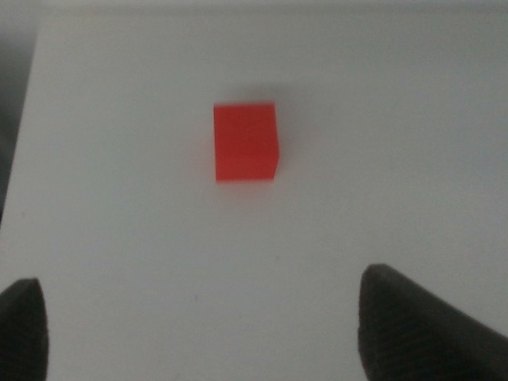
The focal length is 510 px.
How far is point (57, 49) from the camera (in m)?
0.531
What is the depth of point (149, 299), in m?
0.413
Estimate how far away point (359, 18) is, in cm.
51.7
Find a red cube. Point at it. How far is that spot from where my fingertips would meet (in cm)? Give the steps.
Where the fingertips would meet: at (212, 302), depth ≈ 11.9 cm
Red cube: at (244, 119), depth ≈ 42.0 cm
Forward = object depth - fingertip depth = 42.0 - 11.9 = 30.1 cm
Right of the fingertips ≈ 3.6 cm
Down from the fingertips ≈ -7.7 cm
Straight-line distance = √(forward² + right² + down²) = √(30.1² + 3.6² + (-7.7)²) = 31.3 cm
